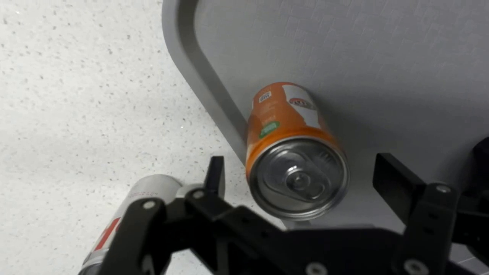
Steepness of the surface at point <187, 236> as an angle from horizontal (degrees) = 21
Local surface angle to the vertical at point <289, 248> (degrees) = 11
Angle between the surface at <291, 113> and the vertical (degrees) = 1
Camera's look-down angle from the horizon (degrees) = 65
